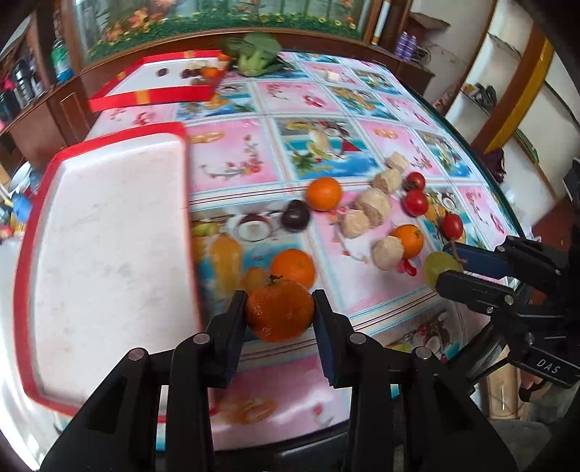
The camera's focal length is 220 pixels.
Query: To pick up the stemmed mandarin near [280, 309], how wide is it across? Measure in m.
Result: 0.032 m
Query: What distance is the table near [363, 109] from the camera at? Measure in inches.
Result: 13.8 in
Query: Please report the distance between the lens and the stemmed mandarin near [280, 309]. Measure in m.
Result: 0.098 m
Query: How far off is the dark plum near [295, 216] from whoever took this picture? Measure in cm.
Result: 18.8 cm
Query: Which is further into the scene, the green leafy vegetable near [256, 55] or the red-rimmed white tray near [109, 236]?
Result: The green leafy vegetable
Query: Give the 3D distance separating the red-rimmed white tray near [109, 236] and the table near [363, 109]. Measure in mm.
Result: 442 mm
